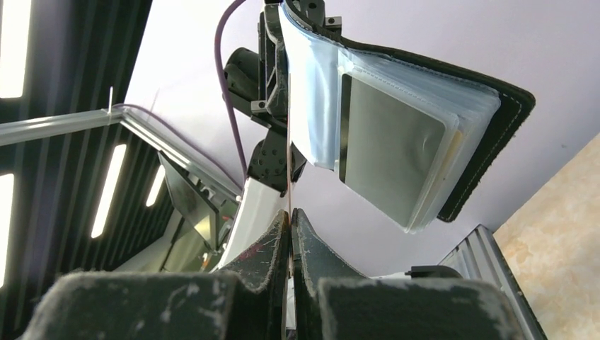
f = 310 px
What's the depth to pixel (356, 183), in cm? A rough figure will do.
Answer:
Somewhere near 17cm.
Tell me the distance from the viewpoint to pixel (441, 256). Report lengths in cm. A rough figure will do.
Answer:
About 71cm.
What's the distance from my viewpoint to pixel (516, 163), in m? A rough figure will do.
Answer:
0.60m or so.
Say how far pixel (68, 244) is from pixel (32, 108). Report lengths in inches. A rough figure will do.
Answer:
Somewhere around 68in.
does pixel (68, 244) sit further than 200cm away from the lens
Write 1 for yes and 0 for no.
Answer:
1
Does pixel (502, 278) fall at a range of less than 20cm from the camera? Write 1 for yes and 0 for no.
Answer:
0
